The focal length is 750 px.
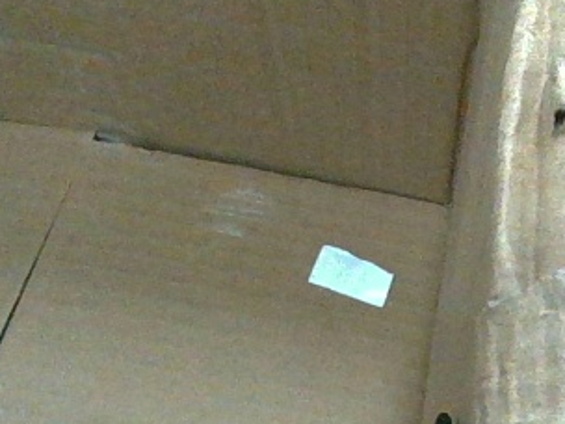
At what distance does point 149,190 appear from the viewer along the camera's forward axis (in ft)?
1.022

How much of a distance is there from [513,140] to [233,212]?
0.733ft

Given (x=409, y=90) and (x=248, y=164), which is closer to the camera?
(x=409, y=90)

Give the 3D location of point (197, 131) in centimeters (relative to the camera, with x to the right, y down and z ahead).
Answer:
(-3.2, -3.1, 30.6)

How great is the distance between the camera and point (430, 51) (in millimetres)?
229

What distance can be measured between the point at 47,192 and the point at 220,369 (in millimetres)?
106

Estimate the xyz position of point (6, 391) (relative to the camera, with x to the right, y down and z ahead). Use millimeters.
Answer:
(-93, 62, 271)

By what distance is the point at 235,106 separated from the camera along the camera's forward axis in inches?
11.28

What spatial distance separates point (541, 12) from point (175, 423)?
20.3 cm

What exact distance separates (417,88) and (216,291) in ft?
0.345

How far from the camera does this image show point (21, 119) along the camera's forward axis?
0.336 m

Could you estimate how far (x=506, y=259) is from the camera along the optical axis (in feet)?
0.239

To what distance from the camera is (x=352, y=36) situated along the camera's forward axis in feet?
0.774

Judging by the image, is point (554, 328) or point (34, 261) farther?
point (34, 261)

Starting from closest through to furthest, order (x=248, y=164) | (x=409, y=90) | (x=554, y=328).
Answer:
(x=554, y=328) < (x=409, y=90) < (x=248, y=164)

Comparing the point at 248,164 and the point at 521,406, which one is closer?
the point at 521,406

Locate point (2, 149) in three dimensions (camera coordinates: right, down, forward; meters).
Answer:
(-0.112, -0.025, 0.331)

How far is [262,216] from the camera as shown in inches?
11.77

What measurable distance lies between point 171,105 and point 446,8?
0.123 metres

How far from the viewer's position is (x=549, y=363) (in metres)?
0.065

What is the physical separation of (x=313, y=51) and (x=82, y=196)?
119mm

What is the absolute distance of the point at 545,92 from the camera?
0.085 metres

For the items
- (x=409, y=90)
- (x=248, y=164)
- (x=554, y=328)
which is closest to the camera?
(x=554, y=328)
